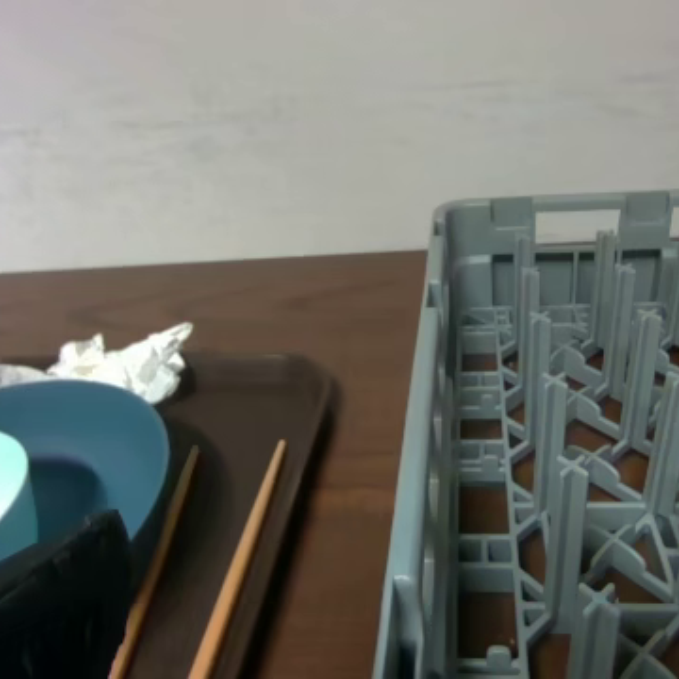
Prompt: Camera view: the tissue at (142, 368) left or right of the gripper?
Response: Left.

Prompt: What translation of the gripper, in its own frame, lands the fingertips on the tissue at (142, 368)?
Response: Left by 18.7 cm; down by 11.8 cm; forward by 29.0 cm.

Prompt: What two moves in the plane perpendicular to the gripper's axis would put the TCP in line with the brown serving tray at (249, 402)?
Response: Left by 11.5 cm; down by 13.9 cm.

